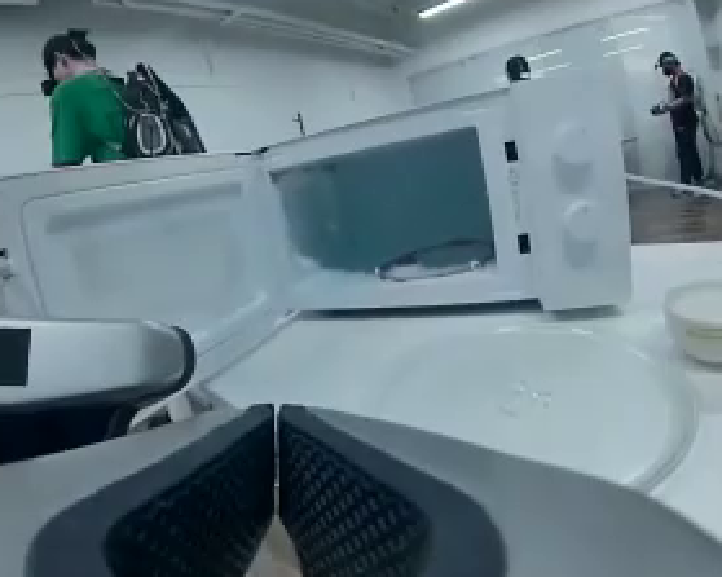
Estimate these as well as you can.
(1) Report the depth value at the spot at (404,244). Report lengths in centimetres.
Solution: Approximately 74.3 cm.
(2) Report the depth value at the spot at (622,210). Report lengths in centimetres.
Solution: Approximately 36.2 cm.
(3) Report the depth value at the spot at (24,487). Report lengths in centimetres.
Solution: Approximately 5.5 cm.
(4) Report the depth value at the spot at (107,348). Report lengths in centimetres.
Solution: Approximately 11.2 cm.
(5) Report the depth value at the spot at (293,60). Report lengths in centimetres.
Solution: Approximately 416.2 cm.
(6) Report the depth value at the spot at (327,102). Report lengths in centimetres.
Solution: Approximately 460.6 cm.
